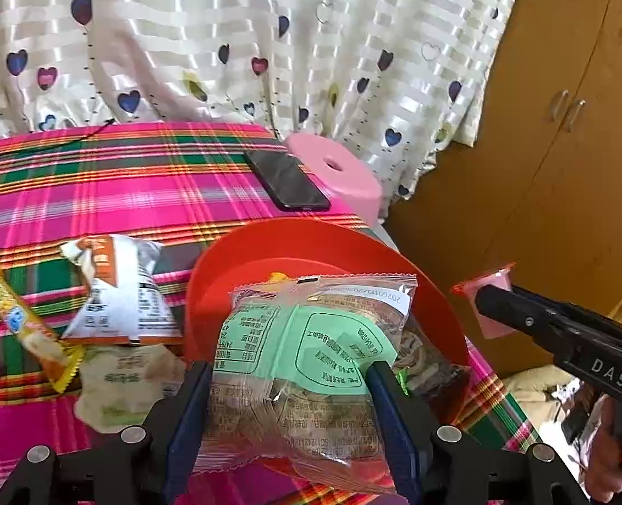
Camera distance of the pink cup at (493,327), in millimetres? Tell me briefly.
=> 182 millimeters.
Tell me the distance from the viewpoint to the black phone at (290,181). (Unit: millimetres) Tell me briefly.
=> Around 465 millimeters.
Estimate the distance from the camera to the pale green packet at (125,387). (Unit: millimetres) Tell me briefly.
=> Around 168 millimeters.
Is pixel (54,197) nearer the camera than the white-orange packet at (119,293), or is it the reverse? Tell me briefly.
=> The white-orange packet at (119,293), I think.
Please determine how far apart the yellow bar at (20,326) and the black phone at (290,181) are. (Unit: millimetres) Answer in a sentence.
=> They're about 375 millimeters apart.
